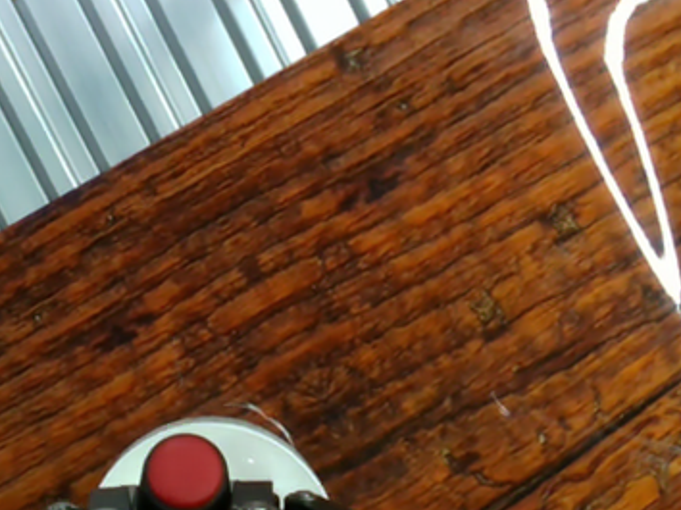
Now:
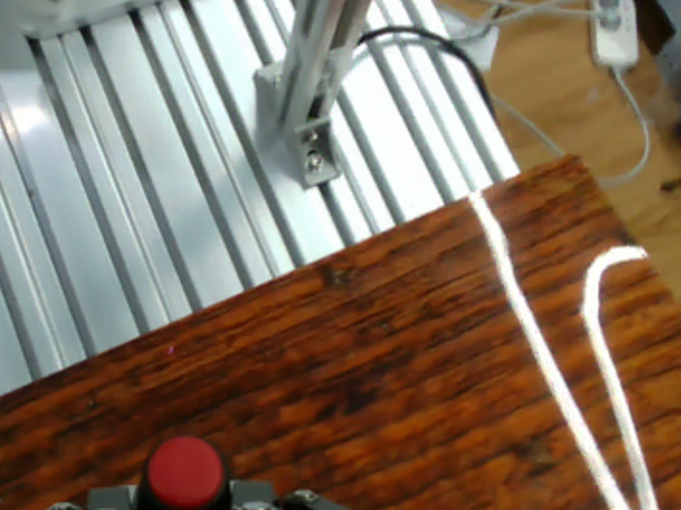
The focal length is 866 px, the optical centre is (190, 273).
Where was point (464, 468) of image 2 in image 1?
[489, 242]
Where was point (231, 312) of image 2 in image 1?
[243, 110]
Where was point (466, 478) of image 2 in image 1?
[491, 251]
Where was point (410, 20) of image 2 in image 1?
out of view
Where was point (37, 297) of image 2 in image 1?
[39, 113]
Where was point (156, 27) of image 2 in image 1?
out of view
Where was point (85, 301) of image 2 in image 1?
[90, 112]
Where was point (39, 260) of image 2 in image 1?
[36, 73]
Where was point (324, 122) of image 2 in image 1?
out of view
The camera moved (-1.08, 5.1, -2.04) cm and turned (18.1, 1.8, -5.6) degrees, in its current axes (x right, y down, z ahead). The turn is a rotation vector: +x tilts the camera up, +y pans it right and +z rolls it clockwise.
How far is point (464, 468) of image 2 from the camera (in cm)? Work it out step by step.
Match in image 1: (489, 242)
Lens distortion: small
Without the rotation = (489, 242) rotated by (-18.1, -1.8, 5.6) degrees = (459, 550)
Parallax in y = 550 - 468 = 82 px
Pixels from centre = 550 - 273 = 277 px
Depth = (focal length × move down - pixels from centre × move ahead) / parallax = (866 × 5.1 - 277 × (-2.04)) / 82 = (4416.6 - (-565.08)) / 82 = 4981.68 / 82 = 60.8 cm
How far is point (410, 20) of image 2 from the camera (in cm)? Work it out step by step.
Match in image 1: out of view, so can't triangulate
Estimated depth ≈ 69.2 cm
